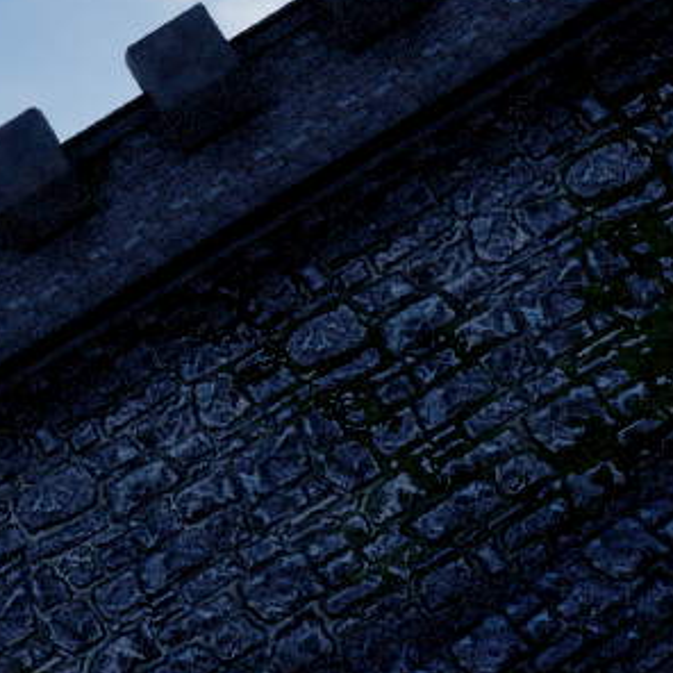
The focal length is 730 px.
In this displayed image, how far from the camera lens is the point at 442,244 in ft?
39.3

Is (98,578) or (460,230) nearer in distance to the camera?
(98,578)

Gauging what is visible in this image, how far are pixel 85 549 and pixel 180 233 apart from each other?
5.20 meters

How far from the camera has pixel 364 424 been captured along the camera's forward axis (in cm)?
1154

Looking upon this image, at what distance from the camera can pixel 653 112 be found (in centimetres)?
1253

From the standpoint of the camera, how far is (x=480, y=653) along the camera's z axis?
10.8 meters

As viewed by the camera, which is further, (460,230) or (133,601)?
(460,230)

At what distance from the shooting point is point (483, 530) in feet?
38.0

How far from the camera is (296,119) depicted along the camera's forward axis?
450 inches

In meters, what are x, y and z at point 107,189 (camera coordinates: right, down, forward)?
(-3.62, -2.31, 10.99)

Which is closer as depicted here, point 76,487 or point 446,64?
point 76,487

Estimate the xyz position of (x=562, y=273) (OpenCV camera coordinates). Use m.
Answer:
(3.27, -0.94, 12.11)

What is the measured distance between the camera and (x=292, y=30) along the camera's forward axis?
1147cm

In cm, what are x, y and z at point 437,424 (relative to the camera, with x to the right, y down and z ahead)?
(142, 135, 1167)

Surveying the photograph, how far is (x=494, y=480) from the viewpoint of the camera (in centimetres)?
1167

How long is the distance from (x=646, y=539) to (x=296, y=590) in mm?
4949

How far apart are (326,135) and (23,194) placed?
15.5 ft

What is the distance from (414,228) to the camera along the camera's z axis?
12.0 meters

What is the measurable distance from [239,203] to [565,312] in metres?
5.21

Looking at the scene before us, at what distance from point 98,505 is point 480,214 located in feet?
24.7

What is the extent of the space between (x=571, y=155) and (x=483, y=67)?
6.47 ft
